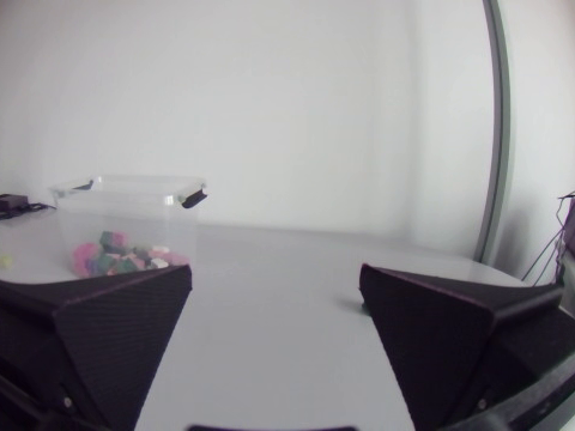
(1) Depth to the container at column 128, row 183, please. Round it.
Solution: 0.52 m
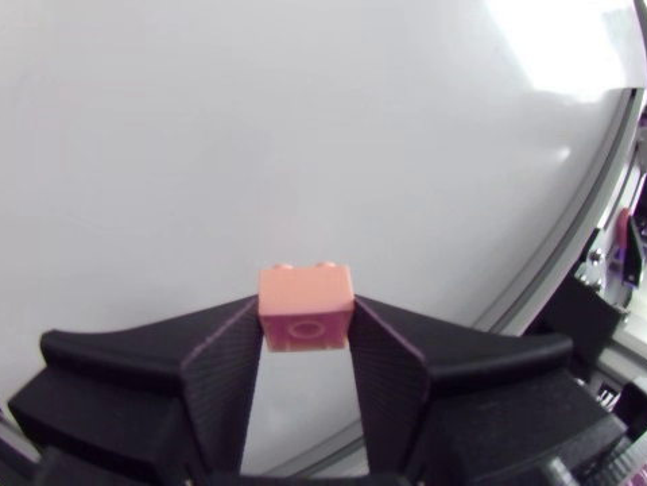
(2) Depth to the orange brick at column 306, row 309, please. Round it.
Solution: 0.10 m
